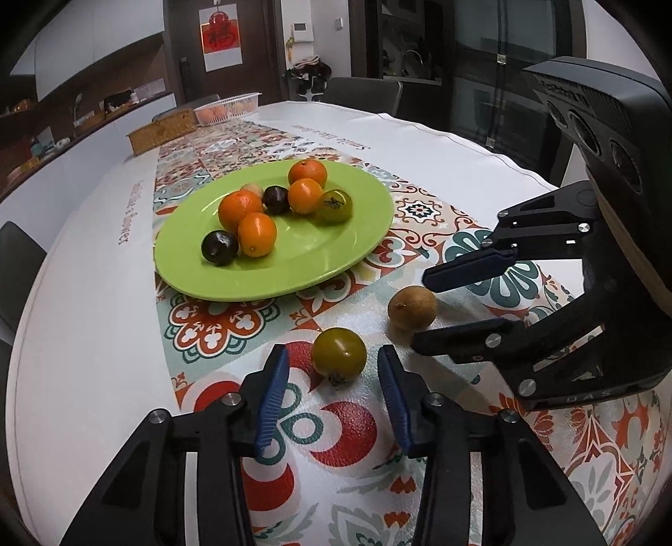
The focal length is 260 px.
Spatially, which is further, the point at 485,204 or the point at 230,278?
the point at 485,204

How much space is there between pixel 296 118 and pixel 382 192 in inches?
21.82

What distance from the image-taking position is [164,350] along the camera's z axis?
0.476ft

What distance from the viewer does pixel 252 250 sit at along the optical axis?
177mm

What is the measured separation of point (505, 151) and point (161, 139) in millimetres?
1574

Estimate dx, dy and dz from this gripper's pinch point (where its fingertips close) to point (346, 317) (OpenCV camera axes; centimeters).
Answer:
(0.9, -1.5, 2.9)

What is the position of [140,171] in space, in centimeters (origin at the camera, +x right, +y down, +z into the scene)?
(-48.1, -28.6, 46.5)

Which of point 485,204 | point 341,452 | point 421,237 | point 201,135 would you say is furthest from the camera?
point 201,135

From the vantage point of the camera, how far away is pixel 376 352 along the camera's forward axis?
0.142 meters

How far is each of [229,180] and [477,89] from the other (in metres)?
1.446

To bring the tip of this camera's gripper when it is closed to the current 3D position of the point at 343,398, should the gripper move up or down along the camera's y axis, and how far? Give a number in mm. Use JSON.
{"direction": "down", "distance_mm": 24}

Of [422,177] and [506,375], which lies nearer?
[506,375]

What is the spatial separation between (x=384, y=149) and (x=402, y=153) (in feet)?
0.105

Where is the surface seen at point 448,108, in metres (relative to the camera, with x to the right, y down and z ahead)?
(0.672, -1.030, 1.135)

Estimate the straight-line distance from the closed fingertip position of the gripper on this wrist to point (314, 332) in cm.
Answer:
2.6

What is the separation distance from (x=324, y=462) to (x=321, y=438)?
0.012 metres

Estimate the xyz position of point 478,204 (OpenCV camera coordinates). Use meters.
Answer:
(0.166, -0.093, 0.252)

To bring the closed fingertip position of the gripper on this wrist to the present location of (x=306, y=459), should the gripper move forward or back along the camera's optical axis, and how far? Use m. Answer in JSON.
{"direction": "back", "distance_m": 0.027}

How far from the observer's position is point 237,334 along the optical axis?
0.154 m

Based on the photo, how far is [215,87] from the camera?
5.148ft

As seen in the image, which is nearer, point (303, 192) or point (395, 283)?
point (395, 283)

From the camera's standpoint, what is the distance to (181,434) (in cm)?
6.1

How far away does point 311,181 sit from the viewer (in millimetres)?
219

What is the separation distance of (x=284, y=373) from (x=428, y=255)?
0.144 m

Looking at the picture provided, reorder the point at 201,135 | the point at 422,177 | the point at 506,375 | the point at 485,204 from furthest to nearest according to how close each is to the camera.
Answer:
1. the point at 201,135
2. the point at 422,177
3. the point at 485,204
4. the point at 506,375

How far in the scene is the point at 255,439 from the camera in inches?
2.54

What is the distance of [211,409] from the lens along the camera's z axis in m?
0.070
